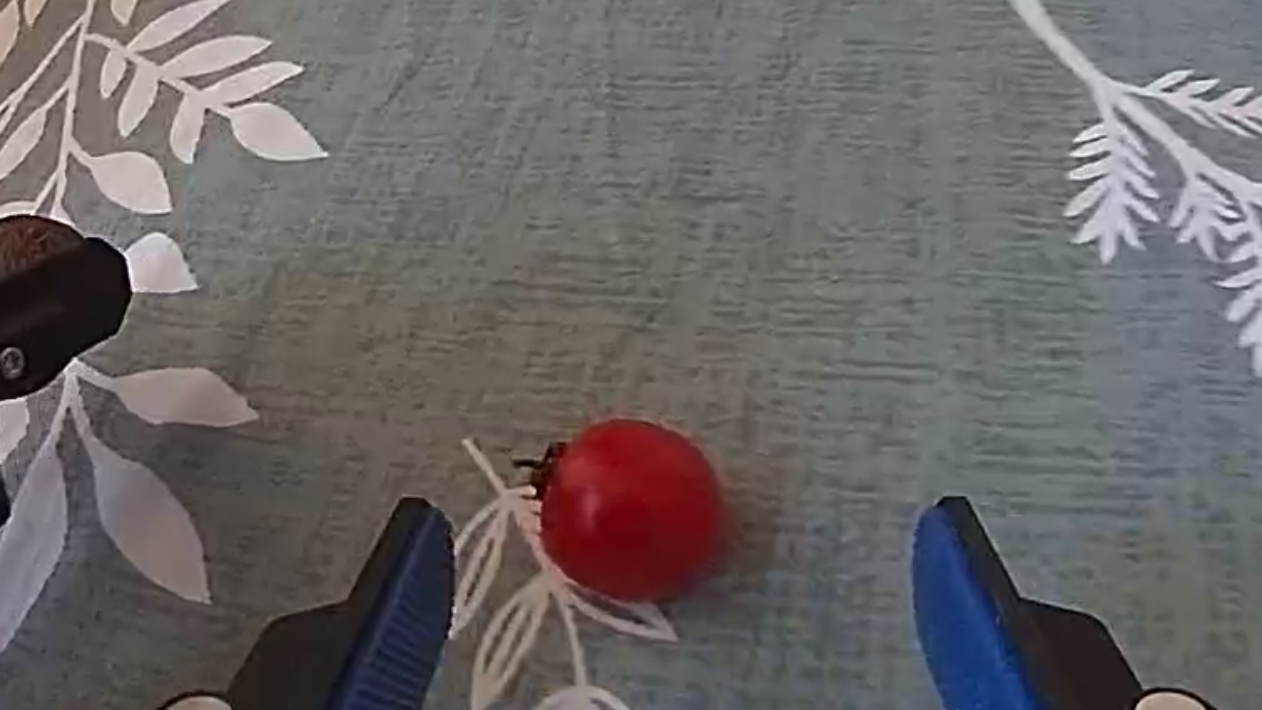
> Is the red tomato near (624,500) more than 0.5 inches in width? Return a boolean.
true
> Camera distance of the red tomato near (624,500) (inches)? Leave out the unit.
6.0
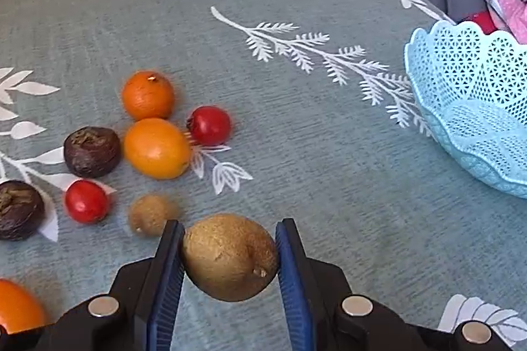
> Is the orange near (156,147) more than 3 inches in width? Return a boolean.
false
> Camera distance of the orange near (156,147) (inches)? Leave out the unit.
9.6
